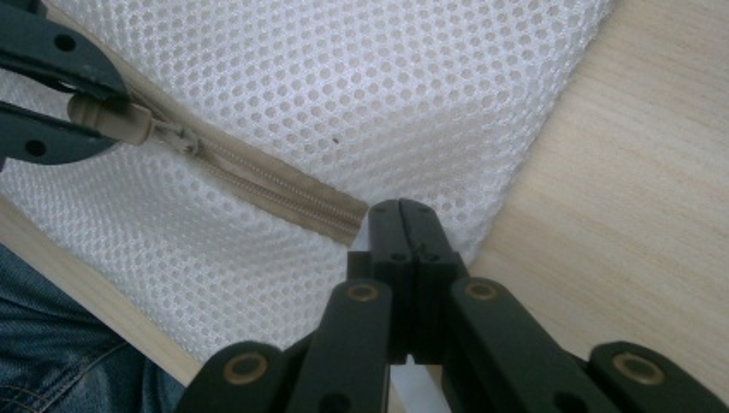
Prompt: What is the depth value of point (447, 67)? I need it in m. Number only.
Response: 0.107

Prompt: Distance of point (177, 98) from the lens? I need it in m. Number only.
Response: 0.130

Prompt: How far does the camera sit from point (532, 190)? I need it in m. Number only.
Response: 0.103

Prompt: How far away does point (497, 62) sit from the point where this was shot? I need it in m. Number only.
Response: 0.103

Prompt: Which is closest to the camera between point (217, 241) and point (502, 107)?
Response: point (502, 107)

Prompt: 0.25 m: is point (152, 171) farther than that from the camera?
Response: Nope.

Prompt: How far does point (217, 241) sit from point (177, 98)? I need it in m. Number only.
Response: 0.052

